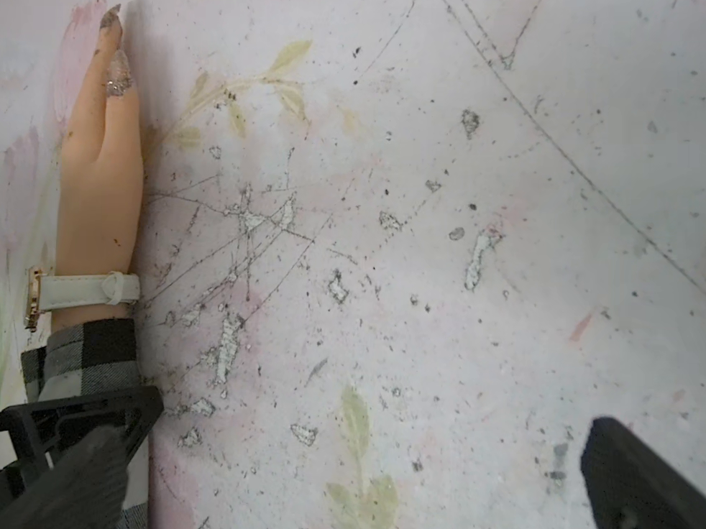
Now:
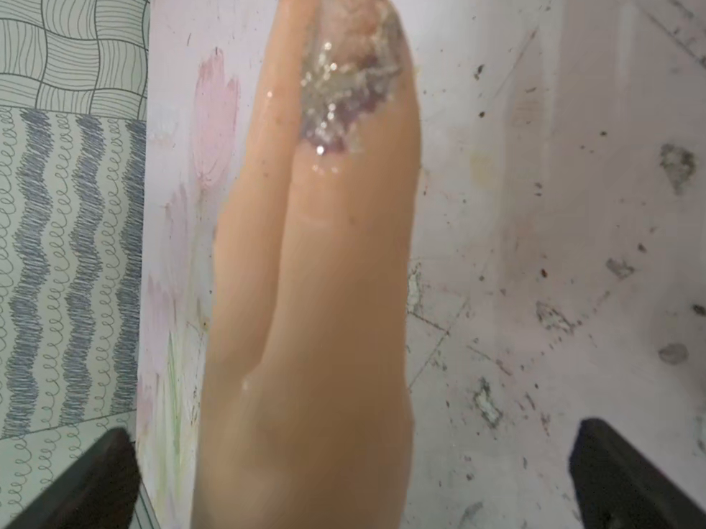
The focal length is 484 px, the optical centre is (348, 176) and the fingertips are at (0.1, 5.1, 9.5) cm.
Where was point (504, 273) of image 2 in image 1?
[360, 194]
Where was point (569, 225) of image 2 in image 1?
[406, 159]
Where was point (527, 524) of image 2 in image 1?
[357, 364]
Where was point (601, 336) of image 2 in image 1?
[418, 229]
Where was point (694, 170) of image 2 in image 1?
[478, 125]
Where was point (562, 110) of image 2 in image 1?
[409, 84]
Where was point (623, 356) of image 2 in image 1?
[430, 239]
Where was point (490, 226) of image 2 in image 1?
[353, 162]
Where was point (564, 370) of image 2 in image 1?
[393, 255]
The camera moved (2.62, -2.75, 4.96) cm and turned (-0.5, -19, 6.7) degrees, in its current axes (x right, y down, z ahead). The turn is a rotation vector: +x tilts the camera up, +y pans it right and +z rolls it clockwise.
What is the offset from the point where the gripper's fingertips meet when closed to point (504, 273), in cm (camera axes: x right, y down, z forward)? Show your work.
Same point in image 1: (360, 194)
Lens distortion: small
With the camera's turn undone = (360, 194) rotated by (0.5, 19, -6.7) degrees = (530, 179)
Shift in y = 179 − 273 = -94 px
Pixels from centre = 179 − 176 = 3 px
Depth = (focal length × move down − pixels from centre × move ahead) ÷ shift = (484 × (-2.75) − 3 × 4.96) ÷ (-94) = (-1331 − 14.88) ÷ (-94) = -1345.88 ÷ (-94) = 14.3 cm
Right of the camera ≈ 4.6 cm
Down from the camera ≈ 2.7 cm
From the fingertips = (right, down, depth) − fingertips = (4.6, 2.7, 14.3) − (0.1, 5.1, 9.5) = (4.5, -2.4, 4.8) cm
Between the fingers? no
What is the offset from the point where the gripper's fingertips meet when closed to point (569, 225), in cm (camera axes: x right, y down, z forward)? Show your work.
Same point in image 1: (406, 159)
Lens distortion: small
With the camera's turn undone = (406, 159) rotated by (0.5, 19, -6.7) degrees = (579, 135)
Shift in y = 135 − 225 = -90 px
Pixels from centre = 135 − 176 = -41 px
Depth = (focal length × move down − pixels from centre × move ahead) ÷ shift = (484 × (-2.75) − (-41) × 4.96) ÷ (-90) = (-1331 − (-203.36)) ÷ (-90) = -1127.64 ÷ (-90) = 12.5 cm
Right of the camera = (x − centre x) × depth ÷ focal length = (569 − 348) × 12.5 ÷ 484 = 5.7 cm
Down from the camera = (y − centre y) × depth ÷ focal length = (225 − 176) × 12.5 ÷ 484 = 1.3 cm
From the fingertips = (right, down, depth) − fingertips = (5.7, 1.3, 12.5) − (0.1, 5.1, 9.5) = (5.6, -3.8, 3.0) cm
Between the fingers? no
